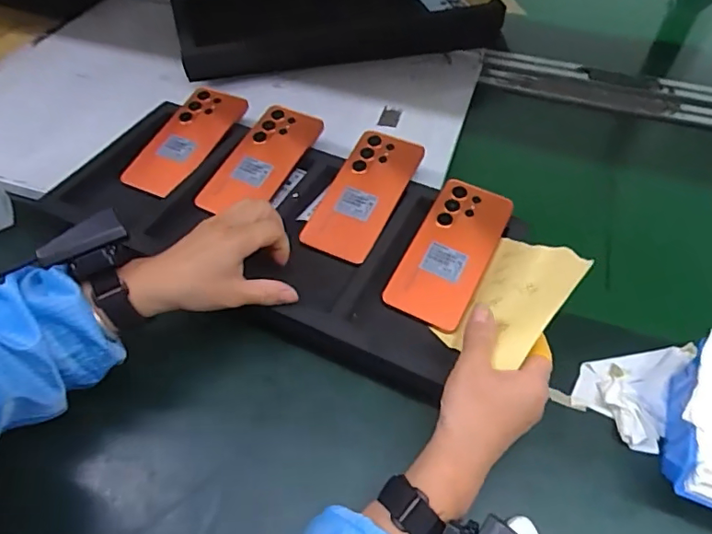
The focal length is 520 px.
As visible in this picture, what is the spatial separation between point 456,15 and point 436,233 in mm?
426

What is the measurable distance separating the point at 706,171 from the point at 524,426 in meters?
0.591

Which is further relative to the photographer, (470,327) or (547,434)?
(547,434)

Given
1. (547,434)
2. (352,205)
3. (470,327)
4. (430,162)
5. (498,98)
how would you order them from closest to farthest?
(470,327) < (547,434) < (352,205) < (430,162) < (498,98)

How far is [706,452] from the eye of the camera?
0.390 meters

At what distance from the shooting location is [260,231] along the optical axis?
0.461 meters

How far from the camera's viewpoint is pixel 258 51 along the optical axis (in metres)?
0.731

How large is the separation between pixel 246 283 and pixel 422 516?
0.771ft

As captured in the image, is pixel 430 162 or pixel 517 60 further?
pixel 517 60

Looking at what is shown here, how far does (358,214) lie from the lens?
1.811 feet

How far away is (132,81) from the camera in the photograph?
0.761m

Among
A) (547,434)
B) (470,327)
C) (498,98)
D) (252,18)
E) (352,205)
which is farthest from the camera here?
(498,98)

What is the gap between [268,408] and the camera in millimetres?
483

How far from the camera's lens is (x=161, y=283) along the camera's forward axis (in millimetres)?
435

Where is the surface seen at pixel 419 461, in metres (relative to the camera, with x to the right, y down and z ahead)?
(0.045, 0.140, 0.374)

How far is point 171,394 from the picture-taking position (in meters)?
0.474

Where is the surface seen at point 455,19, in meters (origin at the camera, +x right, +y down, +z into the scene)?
(0.150, -0.370, 0.777)

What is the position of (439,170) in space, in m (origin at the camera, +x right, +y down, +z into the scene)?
(0.103, -0.119, 0.640)

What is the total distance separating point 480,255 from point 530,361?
14.0cm

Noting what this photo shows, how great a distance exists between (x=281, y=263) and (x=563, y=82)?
0.579 meters

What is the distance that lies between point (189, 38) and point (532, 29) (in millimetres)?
569

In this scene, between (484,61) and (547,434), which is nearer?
(547,434)

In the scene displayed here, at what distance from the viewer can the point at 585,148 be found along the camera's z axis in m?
0.778
